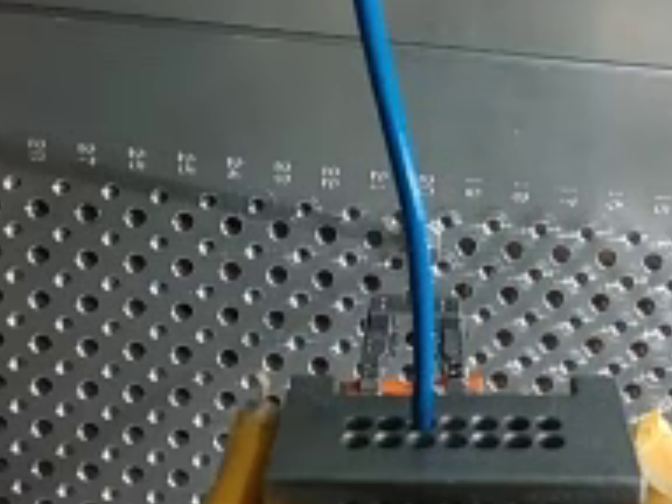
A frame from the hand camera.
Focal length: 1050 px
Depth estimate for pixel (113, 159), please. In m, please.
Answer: Relative to the camera, pixel (113, 159) sits at a depth of 0.447 m.
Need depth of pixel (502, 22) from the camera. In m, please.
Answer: The z-distance from the camera to pixel (502, 22) is 0.419 m.
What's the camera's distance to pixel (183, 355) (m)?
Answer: The distance between the lens and pixel (183, 355) is 0.471 m.
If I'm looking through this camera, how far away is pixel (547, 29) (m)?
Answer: Pixel (547, 29) has a depth from the camera of 0.418 m.
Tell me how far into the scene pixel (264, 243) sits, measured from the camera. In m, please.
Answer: The depth at pixel (264, 243) is 0.451 m.
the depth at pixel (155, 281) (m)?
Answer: Pixel (155, 281) sits 0.461 m from the camera.
